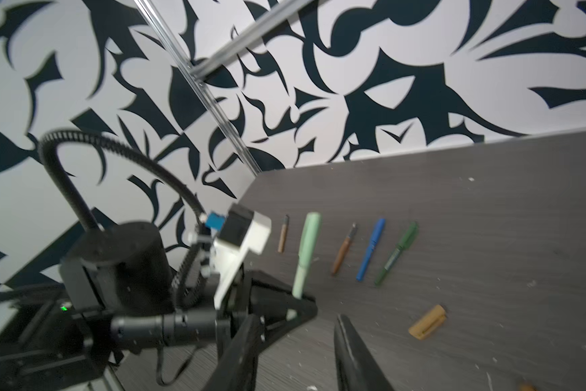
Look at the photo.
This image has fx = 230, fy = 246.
(1) How far away from the viewer does the tan cap near <427, 322> sit?
Solution: Approximately 12.6in.
(2) Measure the sideways offset of the tan cap near <427, 322> from the jaws.
Solution: Right: 7.4in.
